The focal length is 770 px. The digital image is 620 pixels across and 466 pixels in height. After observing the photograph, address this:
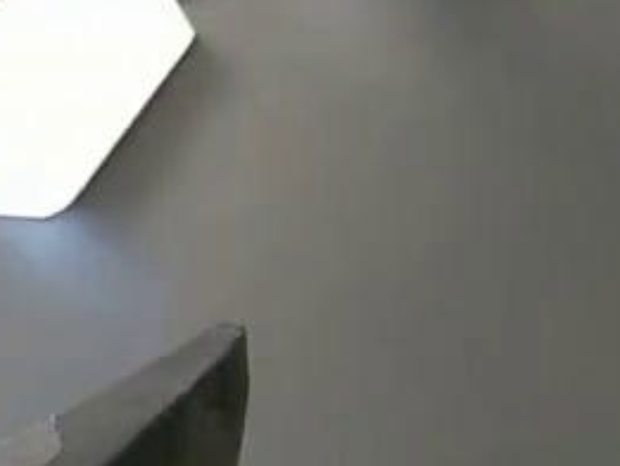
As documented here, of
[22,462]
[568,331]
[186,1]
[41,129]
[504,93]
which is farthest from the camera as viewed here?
[186,1]

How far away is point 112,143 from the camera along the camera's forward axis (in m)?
0.523

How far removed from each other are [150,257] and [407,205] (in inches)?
6.04

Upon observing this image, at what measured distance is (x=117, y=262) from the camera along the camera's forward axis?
434 mm

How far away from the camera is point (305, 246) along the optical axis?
0.354 metres

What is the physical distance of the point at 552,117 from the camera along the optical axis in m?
0.317

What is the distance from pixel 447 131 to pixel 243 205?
0.115 metres

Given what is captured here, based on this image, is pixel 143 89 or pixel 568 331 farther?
pixel 143 89

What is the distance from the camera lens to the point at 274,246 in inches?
14.46

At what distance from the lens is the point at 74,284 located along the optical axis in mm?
443

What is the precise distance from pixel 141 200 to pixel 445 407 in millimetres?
260

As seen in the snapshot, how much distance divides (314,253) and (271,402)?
0.240 feet

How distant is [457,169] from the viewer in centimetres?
33.0

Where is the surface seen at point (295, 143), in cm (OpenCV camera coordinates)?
(-0.7, -4.7, 41.2)

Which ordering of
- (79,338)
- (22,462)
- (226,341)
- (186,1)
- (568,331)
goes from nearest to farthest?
(22,462)
(226,341)
(568,331)
(79,338)
(186,1)

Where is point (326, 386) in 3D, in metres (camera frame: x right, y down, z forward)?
(0.007, 0.058, 0.295)

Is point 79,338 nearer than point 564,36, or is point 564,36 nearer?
point 564,36

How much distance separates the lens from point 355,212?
349 mm

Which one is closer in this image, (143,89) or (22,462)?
(22,462)

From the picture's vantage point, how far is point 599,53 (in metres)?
0.325

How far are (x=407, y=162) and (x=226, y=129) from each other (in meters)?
0.146

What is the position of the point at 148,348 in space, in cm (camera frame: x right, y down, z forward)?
(-7.4, 5.4, 37.0)

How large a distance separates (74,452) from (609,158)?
0.259 m
